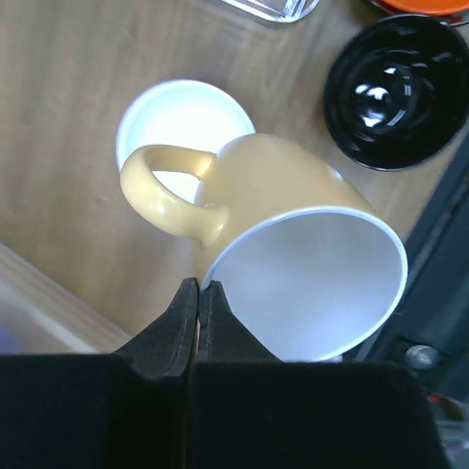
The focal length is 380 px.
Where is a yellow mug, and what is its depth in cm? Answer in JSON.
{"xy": [306, 261], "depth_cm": 18.2}
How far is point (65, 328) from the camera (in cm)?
39.0
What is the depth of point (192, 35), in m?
0.340
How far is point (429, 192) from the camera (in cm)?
36.8
